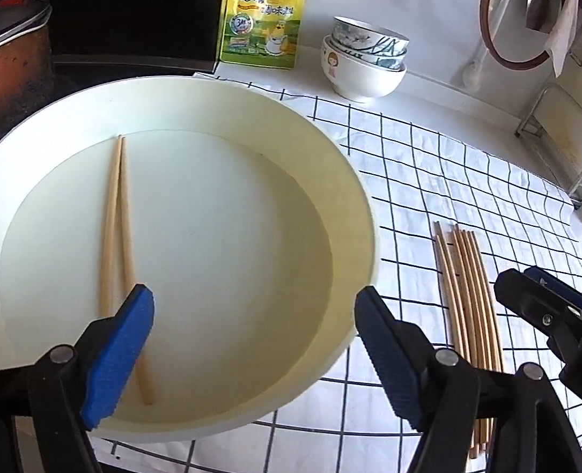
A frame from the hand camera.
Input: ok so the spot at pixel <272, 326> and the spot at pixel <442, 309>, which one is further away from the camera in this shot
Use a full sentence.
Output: For the spot at pixel <272, 326> versus the spot at pixel <442, 309>, the deeper object is the spot at pixel <442, 309>.
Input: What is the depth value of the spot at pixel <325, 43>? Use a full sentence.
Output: The distance from the camera to the spot at pixel <325, 43> comes out to 16.7 inches.
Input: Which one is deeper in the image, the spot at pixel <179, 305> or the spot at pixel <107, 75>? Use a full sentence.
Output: Between the spot at pixel <107, 75> and the spot at pixel <179, 305>, the greater distance from the camera belongs to the spot at pixel <107, 75>.
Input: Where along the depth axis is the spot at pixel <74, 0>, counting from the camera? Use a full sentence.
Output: The z-distance from the camera to the spot at pixel <74, 0> is 12.9 inches.
